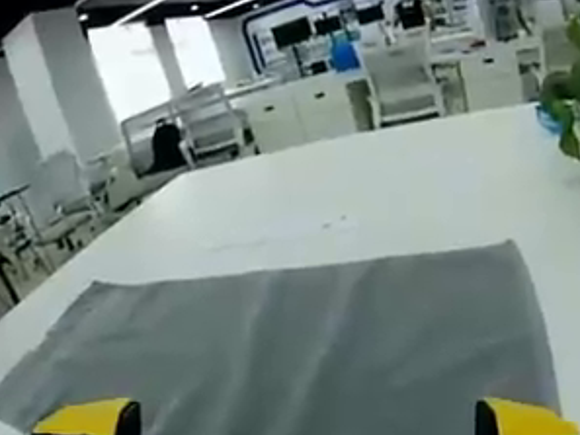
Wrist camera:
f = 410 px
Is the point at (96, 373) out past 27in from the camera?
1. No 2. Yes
1.
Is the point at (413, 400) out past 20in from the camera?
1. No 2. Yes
1.
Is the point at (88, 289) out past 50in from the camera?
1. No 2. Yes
1.
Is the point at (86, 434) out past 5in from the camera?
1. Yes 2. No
2.
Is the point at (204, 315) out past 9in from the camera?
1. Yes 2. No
1.
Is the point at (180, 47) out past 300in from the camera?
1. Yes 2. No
2.
